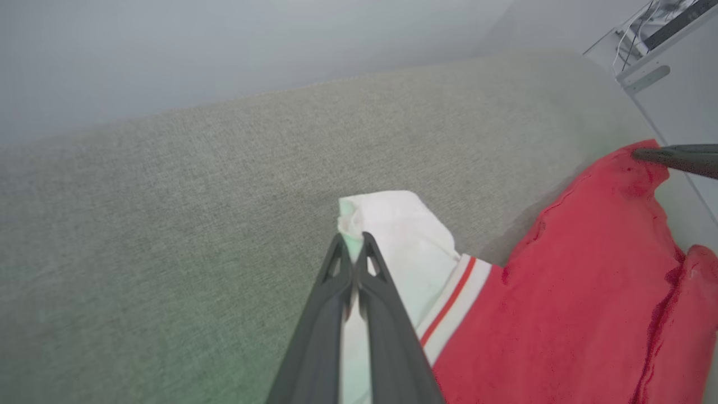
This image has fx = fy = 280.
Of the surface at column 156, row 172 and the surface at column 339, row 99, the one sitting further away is the surface at column 339, row 99.
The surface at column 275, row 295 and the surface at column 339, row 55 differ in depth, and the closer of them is the surface at column 275, row 295.
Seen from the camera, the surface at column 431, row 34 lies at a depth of 42.0 centimetres.
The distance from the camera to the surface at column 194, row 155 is 18.9 centimetres.
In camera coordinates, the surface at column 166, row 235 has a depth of 16.2 centimetres.
